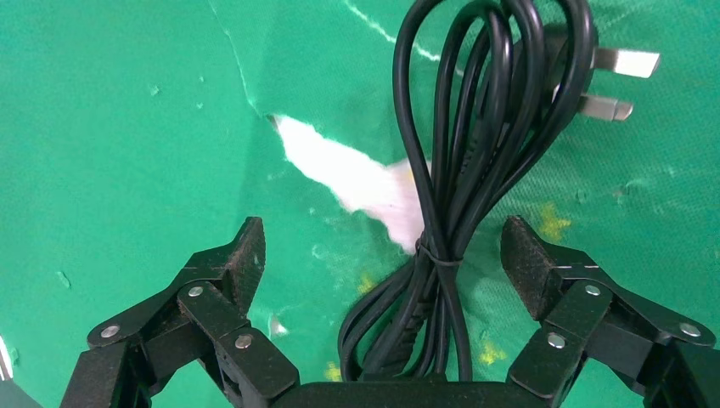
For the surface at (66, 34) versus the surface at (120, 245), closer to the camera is the surface at (66, 34).
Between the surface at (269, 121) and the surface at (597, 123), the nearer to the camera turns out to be the surface at (597, 123).
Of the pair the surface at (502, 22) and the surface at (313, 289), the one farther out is the surface at (313, 289).
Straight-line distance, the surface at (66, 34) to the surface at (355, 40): 0.18 metres.
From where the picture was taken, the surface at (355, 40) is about 0.16 metres away.
